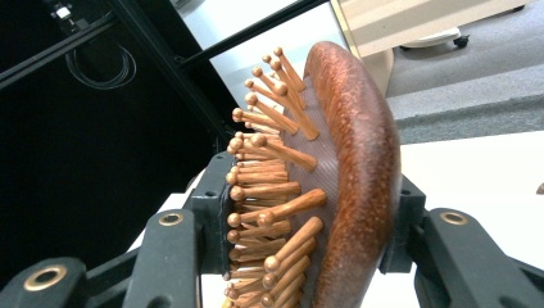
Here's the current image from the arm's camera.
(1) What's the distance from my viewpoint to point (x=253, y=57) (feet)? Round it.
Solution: 5 feet
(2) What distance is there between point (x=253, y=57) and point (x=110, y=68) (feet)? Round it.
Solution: 2 feet
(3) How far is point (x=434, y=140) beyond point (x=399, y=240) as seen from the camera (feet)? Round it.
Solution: 3 feet
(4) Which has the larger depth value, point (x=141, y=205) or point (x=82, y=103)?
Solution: point (x=141, y=205)
